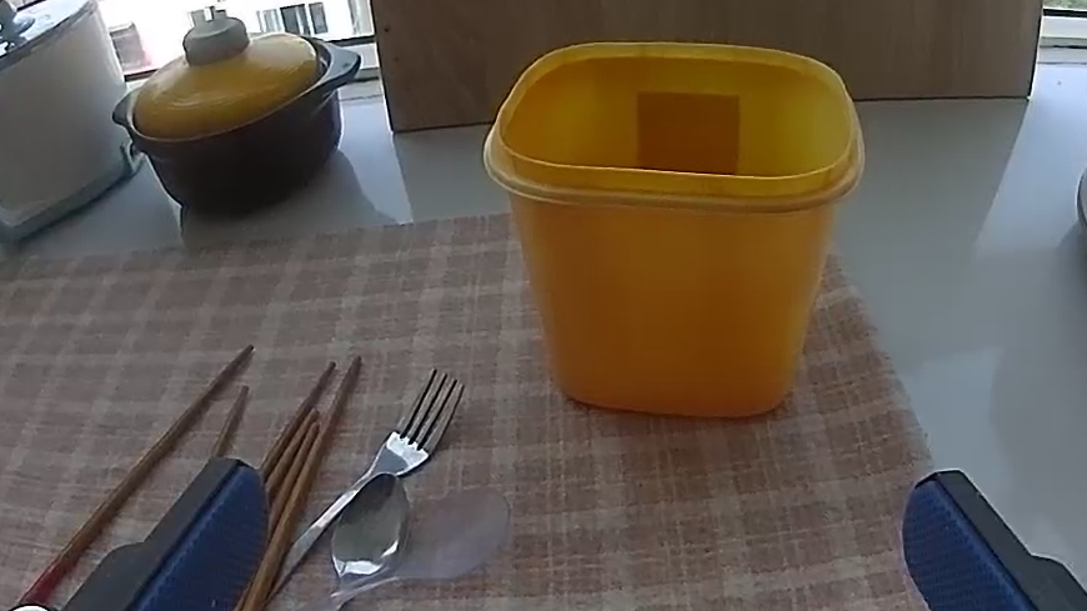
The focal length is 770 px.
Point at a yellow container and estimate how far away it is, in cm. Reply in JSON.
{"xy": [674, 181], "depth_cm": 26.3}
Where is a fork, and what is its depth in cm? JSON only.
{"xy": [417, 430], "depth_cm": 35.9}
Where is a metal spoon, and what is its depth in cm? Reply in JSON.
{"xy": [369, 531], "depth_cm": 31.4}
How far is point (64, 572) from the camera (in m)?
0.287
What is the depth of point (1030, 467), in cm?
31.1
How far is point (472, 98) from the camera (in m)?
0.585
